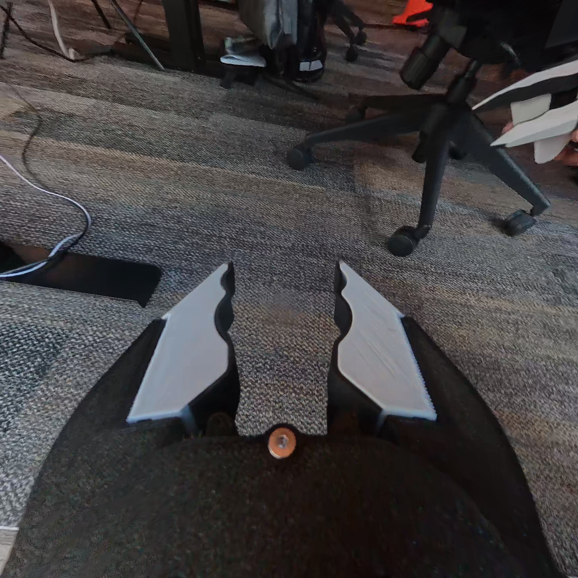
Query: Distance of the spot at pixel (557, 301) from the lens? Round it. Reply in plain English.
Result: 0.56 m from the camera.
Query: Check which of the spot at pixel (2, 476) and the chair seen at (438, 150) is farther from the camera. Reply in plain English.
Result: The chair seen at (438, 150), by depth.
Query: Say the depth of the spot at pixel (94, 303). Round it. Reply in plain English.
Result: It's about 0.42 m away.
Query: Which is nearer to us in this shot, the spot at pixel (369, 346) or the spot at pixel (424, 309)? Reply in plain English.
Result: The spot at pixel (369, 346) is closer.
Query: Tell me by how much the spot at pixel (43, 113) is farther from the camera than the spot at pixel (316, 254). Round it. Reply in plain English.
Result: 0.16 m more distance.
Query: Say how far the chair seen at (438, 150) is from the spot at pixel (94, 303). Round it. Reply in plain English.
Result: Around 0.77 m.
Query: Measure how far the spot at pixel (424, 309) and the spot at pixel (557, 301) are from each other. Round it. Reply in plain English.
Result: 0.35 m or so.
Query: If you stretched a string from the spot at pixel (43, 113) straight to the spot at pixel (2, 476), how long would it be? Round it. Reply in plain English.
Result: approx 0.93 m
